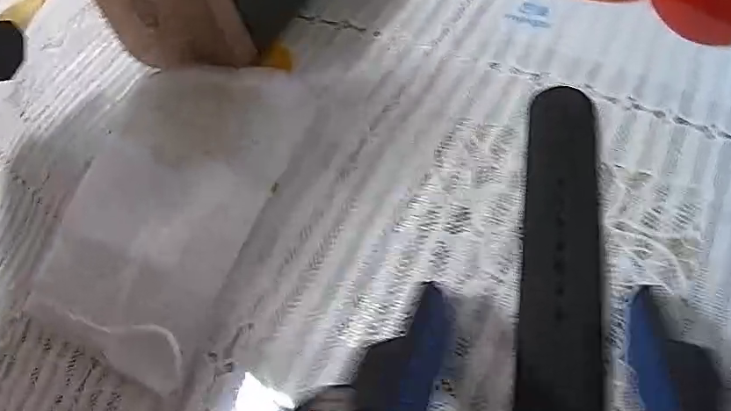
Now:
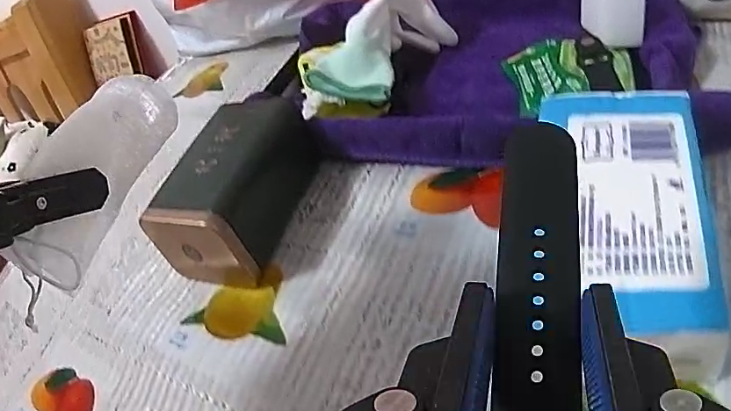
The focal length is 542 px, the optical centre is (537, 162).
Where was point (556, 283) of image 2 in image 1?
moved
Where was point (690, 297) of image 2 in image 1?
out of view
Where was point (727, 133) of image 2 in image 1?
out of view
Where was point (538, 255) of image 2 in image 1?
moved
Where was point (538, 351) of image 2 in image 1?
moved
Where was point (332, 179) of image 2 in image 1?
out of view
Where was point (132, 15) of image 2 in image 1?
out of view
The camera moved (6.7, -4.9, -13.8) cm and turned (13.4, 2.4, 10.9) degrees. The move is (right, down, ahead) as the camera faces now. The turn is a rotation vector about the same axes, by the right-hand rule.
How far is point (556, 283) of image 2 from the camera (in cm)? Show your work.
Same point in image 1: it moved, so can't triangulate
Depth ≈ 12.6 cm
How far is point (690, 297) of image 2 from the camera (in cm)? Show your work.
Same point in image 1: out of view, so can't triangulate
Depth ≈ 21.1 cm
